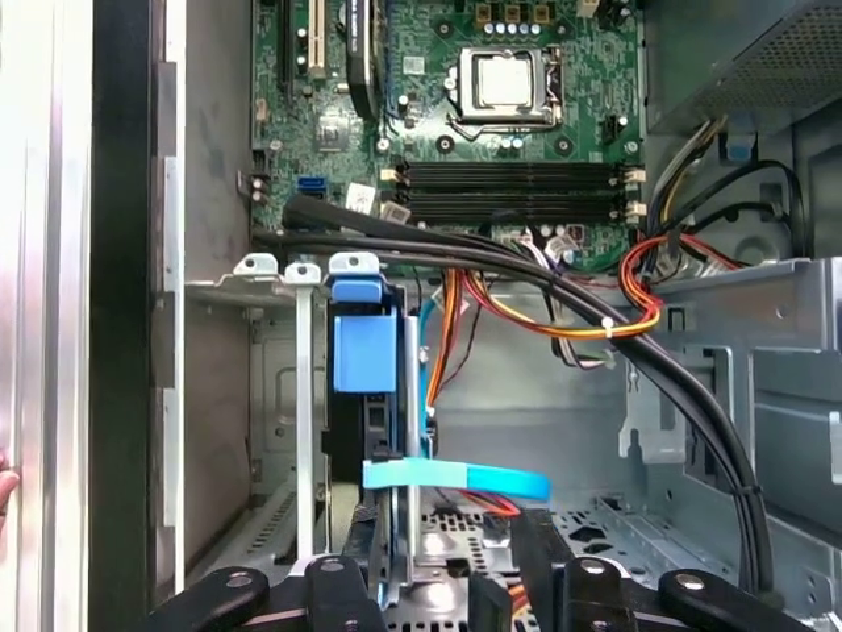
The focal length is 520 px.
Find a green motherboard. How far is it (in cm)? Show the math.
Pixel: (425, 33)
Endpoints: (253, 114), (638, 114)
Size in the image = 638 - 253 = 385 px
Physical size ~ 24.3 cm
Depth = focal length * physical size / size in the image = 520 * 24.3 / 385 = 32.8 cm
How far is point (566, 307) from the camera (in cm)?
27.7
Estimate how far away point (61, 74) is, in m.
0.336
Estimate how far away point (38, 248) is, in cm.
33.3
